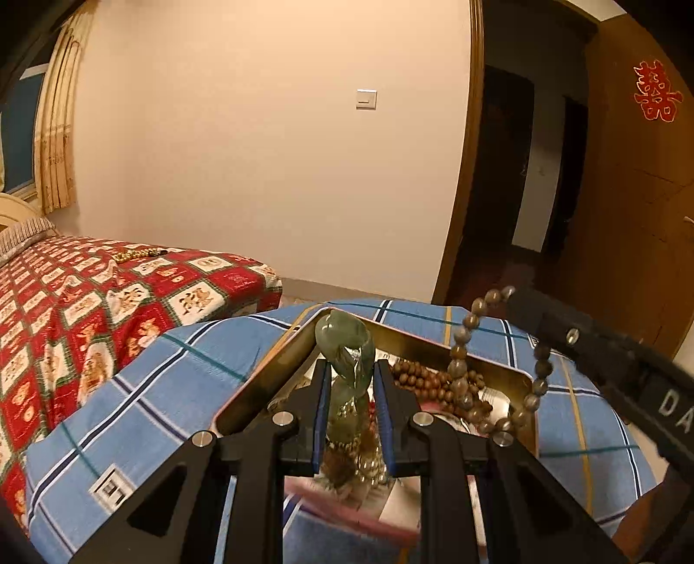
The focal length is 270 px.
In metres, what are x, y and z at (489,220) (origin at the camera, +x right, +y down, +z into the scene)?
(1.434, -0.817, 2.405)

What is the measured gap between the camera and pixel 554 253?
2300 mm

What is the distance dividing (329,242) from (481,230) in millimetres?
1948

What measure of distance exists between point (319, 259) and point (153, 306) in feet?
3.534

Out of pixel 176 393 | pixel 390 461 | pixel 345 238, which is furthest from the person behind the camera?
pixel 345 238

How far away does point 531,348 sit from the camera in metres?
0.256

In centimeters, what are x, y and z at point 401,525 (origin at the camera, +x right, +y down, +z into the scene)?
(3.2, 14.1, 12.0)

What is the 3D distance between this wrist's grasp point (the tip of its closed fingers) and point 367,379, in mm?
19

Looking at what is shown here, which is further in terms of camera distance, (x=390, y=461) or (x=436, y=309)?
(x=436, y=309)

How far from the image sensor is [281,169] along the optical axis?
1129mm

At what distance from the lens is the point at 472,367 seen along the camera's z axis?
0.655 ft

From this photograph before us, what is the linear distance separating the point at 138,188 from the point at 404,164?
172.1 centimetres

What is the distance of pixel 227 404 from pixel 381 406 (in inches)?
4.10

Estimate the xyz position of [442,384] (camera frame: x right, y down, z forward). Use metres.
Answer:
(0.073, 0.067, 0.194)

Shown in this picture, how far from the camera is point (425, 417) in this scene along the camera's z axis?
2.99 inches

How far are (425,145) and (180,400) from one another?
1.169 metres

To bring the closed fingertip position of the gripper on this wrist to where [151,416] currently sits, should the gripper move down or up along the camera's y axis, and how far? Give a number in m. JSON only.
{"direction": "down", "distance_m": 0.059}

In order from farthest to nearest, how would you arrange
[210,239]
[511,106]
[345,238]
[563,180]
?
[563,180] > [511,106] > [210,239] > [345,238]

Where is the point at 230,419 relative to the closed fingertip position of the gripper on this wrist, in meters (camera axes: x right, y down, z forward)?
(-0.076, 0.042, 0.015)

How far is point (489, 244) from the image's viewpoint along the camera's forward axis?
2.540m

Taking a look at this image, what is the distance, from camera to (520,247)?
2491mm

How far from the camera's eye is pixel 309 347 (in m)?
0.234

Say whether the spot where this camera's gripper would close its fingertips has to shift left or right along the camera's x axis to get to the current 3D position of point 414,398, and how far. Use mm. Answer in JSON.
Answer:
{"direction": "right", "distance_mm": 23}

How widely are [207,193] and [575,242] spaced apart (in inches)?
81.63

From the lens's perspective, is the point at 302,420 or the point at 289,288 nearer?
the point at 302,420

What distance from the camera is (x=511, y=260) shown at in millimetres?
2485

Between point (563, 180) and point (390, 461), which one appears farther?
point (563, 180)
